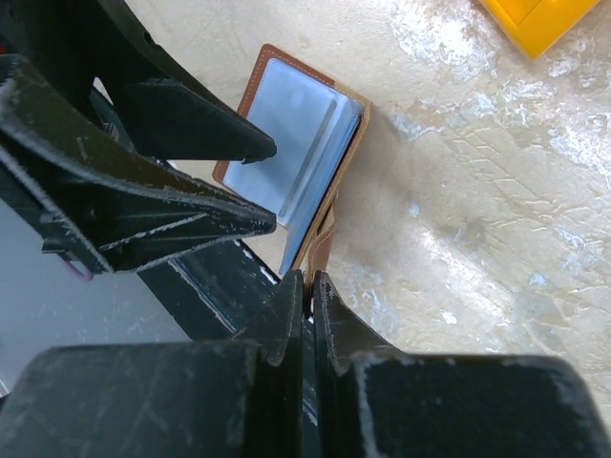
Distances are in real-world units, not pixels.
point (465, 23) → point (221, 103) length = 131 millimeters.
estimated depth of point (221, 103) = 188 millimeters.
camera-nearest of point (532, 162) and point (106, 38) = Point (106, 38).
point (529, 50) distance to camera = 154 millimeters.
distance point (279, 256) to point (597, 364) = 199 millimeters.
measured distance point (106, 38) to point (532, 162) = 204 millimeters.
point (279, 256) distance from lens = 277 millimeters.
depth to point (597, 364) = 193 millimeters.
